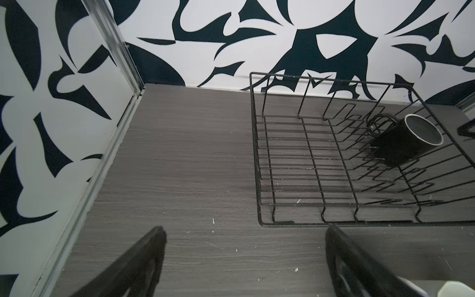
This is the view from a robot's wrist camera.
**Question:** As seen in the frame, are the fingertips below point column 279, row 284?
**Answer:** no

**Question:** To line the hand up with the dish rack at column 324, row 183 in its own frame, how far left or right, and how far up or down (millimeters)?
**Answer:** 196 right; 170 down

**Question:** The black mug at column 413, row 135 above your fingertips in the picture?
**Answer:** yes

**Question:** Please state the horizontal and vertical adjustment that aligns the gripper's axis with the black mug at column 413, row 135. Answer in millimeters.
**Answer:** 355 right; 54 down

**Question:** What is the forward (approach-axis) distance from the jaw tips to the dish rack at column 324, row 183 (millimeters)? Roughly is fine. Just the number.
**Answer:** 249

